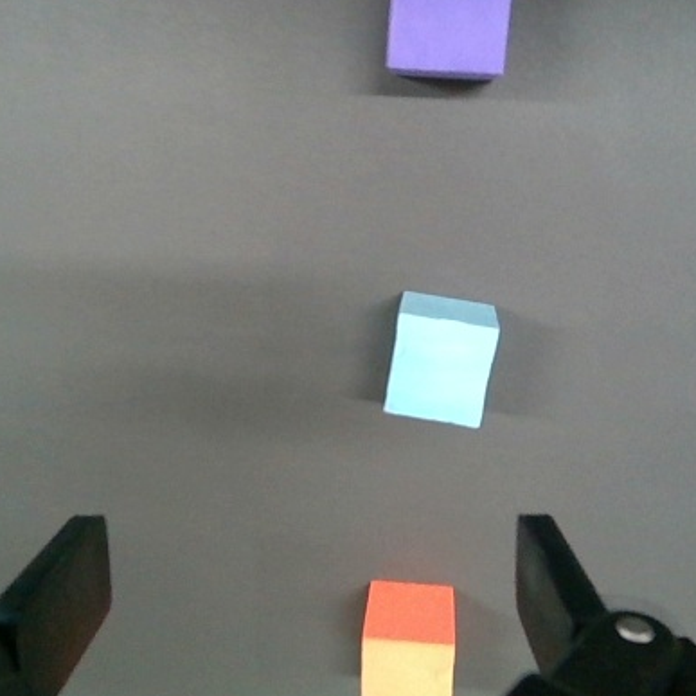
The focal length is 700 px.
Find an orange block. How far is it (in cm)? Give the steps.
Position in the image: (409, 619)
Edge pixels: (362, 651), (454, 651)
Size in pixels = 454 − 362 = 92 px
Actual size ≈ 5.9 cm
Distance = focal length × actual size / size in pixels = 700 × 5.9 / 92 = 44.9 cm
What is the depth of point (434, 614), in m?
0.474
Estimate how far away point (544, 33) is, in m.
0.409
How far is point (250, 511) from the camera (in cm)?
50.8
